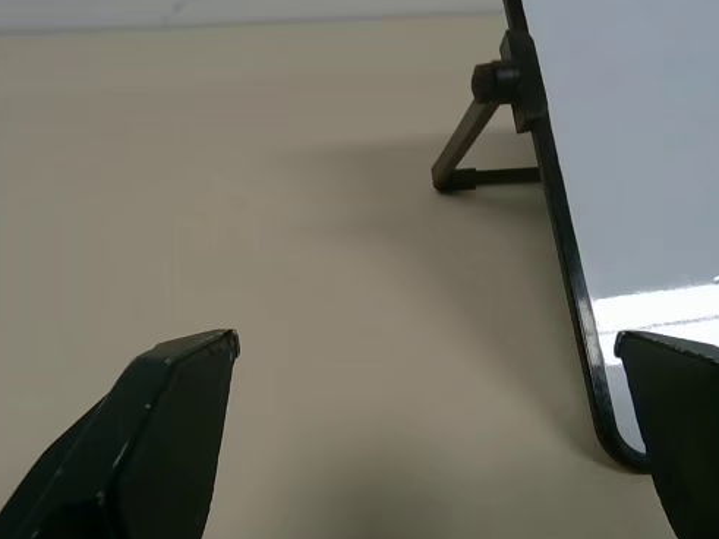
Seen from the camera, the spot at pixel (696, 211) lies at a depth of 17.7 centimetres.
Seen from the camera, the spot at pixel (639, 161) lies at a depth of 18.3 centimetres.
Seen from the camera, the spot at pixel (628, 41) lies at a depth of 19.7 centimetres.
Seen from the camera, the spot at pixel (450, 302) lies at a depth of 23.0 centimetres.
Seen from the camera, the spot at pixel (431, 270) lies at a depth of 24.5 centimetres.
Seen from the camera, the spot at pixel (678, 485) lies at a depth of 8.1 centimetres.
